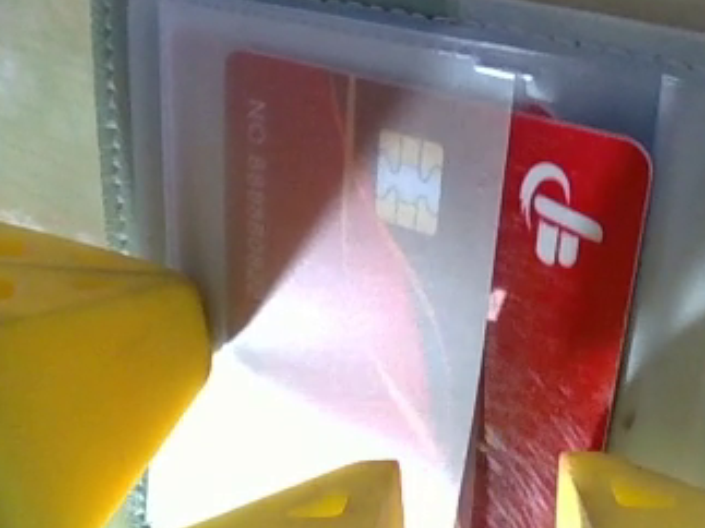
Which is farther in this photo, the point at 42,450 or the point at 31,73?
the point at 31,73

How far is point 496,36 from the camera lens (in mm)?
86

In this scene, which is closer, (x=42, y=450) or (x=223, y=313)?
(x=42, y=450)

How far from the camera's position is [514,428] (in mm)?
97

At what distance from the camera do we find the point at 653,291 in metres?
0.08

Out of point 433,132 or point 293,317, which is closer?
point 433,132

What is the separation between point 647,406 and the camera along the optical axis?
0.287ft

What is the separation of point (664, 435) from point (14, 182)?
0.427 ft

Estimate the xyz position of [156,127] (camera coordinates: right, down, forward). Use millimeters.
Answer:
(-27, -19, 121)

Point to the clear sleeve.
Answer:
(339,297)

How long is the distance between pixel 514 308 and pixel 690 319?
0.74 inches

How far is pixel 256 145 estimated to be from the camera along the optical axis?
10.8 centimetres

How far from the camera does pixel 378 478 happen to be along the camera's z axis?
87 mm

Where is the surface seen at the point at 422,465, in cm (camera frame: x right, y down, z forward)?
(0.9, 2.5, 10.8)

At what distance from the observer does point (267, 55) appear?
4.01 inches

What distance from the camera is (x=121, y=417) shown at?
109 mm

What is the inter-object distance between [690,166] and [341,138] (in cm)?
4.0

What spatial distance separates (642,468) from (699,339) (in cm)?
1.4
